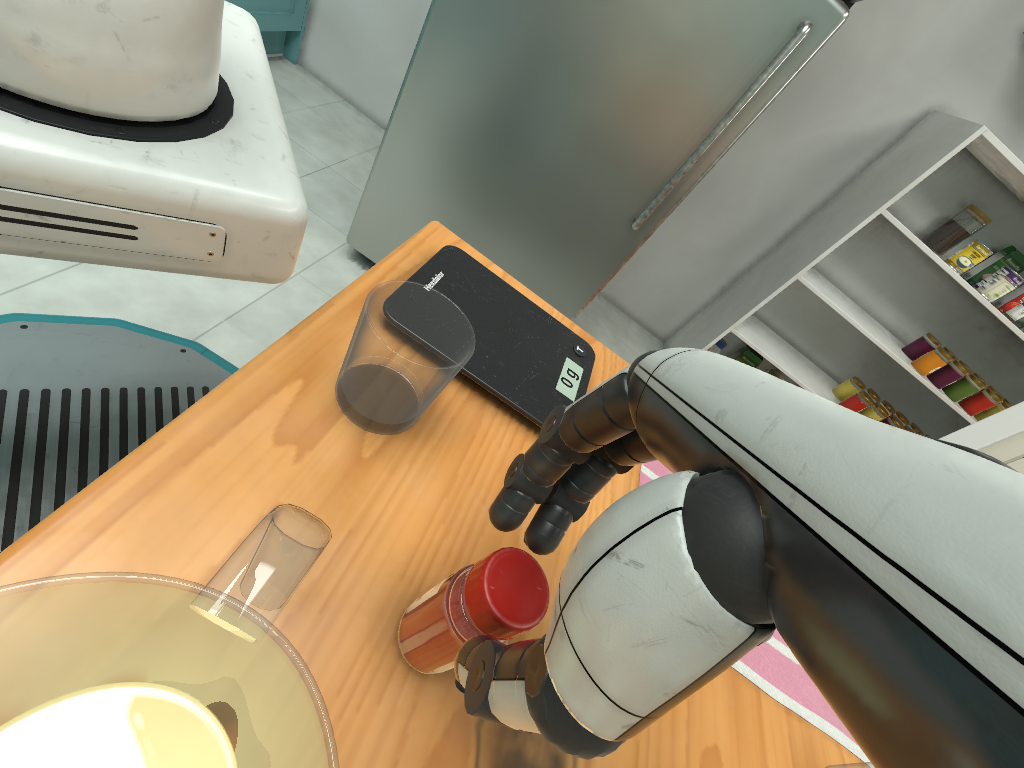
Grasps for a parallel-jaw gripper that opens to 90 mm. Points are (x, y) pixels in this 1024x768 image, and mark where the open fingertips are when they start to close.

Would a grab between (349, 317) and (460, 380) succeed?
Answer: Yes

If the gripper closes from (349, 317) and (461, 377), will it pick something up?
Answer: Yes

